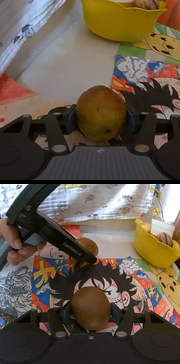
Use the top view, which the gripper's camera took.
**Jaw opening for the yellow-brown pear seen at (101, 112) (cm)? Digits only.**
4.5

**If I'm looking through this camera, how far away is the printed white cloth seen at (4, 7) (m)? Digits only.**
0.109

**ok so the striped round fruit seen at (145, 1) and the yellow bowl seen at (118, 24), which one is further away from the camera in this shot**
yellow bowl

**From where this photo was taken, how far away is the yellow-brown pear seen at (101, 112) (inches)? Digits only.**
4.4

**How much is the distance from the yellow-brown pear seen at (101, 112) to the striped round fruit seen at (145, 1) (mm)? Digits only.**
211

